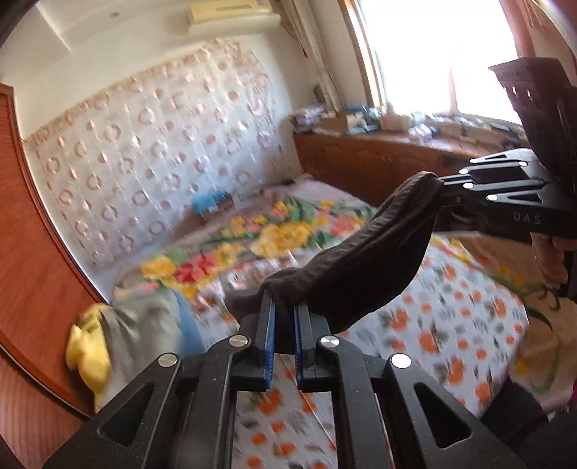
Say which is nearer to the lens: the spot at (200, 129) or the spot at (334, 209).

Looks like the spot at (334, 209).

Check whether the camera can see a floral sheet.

Yes.

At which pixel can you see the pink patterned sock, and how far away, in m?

I can't see the pink patterned sock here.

